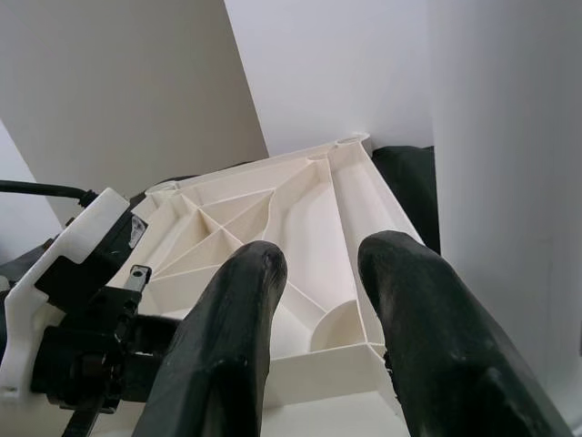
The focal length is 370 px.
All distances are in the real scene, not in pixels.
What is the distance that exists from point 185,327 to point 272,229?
12.43 inches

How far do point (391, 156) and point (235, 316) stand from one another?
0.51m

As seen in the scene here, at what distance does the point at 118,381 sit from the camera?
0.18 m

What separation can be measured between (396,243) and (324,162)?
459mm

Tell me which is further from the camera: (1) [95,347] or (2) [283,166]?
(2) [283,166]

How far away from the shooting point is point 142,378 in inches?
7.17

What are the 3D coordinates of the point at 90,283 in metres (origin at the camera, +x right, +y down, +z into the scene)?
(-0.088, 0.030, 0.159)

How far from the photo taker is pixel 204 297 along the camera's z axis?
71mm

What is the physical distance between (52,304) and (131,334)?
0.04 meters

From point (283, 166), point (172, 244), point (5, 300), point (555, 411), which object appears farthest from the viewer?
point (283, 166)

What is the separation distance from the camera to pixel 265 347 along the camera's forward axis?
0.07m

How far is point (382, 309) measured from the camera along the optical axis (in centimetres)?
8.6

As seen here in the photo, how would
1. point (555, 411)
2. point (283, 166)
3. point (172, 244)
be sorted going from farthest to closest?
point (283, 166)
point (172, 244)
point (555, 411)

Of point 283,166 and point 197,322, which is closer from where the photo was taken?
point 197,322

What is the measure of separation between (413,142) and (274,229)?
0.933ft

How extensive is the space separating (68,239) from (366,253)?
0.12 meters

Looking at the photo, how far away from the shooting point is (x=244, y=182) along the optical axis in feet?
1.87

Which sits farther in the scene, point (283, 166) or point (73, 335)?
point (283, 166)

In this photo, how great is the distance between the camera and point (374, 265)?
9.0 cm

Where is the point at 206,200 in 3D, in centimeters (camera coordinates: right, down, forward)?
(-13.2, -2.0, 56.9)

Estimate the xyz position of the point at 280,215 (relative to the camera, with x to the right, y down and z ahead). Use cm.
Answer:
(-1.4, 0.2, 42.8)

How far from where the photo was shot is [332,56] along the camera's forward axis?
57.4cm

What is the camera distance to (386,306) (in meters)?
0.08
